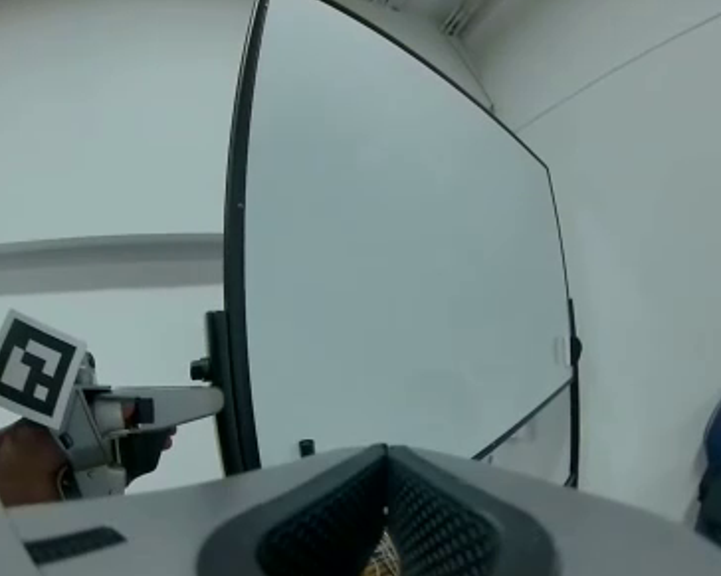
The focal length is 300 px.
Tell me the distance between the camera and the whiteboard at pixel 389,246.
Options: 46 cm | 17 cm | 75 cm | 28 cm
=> 46 cm
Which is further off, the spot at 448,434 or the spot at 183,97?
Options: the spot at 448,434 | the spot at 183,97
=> the spot at 183,97
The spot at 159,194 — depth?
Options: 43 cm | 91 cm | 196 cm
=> 91 cm
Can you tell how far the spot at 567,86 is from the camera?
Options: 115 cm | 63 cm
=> 115 cm
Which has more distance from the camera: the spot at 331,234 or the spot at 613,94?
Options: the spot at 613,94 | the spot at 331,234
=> the spot at 613,94
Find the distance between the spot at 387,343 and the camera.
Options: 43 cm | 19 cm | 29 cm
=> 43 cm
